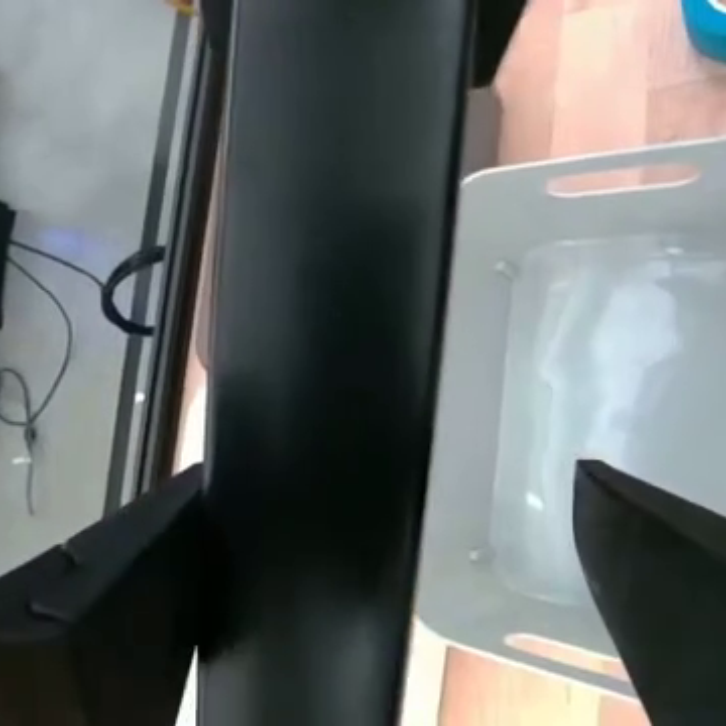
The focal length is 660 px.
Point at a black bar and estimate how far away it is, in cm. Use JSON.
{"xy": [351, 67], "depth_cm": 7.6}
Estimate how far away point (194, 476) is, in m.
0.10
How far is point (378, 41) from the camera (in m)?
0.07
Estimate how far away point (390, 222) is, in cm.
7.7
